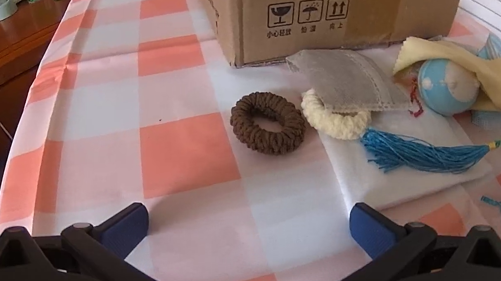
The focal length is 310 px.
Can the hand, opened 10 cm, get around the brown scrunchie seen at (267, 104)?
yes
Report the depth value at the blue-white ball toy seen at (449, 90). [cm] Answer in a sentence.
The camera sees the blue-white ball toy seen at (449, 90) at a depth of 17.3 cm.
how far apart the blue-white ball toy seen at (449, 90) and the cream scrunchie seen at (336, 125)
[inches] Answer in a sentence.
The blue-white ball toy seen at (449, 90) and the cream scrunchie seen at (336, 125) are 3.5 in apart.
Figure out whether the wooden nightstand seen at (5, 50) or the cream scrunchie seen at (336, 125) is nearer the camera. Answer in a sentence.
Between the cream scrunchie seen at (336, 125) and the wooden nightstand seen at (5, 50), the one closer to the camera is the cream scrunchie.
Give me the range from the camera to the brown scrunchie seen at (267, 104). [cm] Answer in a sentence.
The distance from the camera to the brown scrunchie seen at (267, 104) is 19.0 cm.
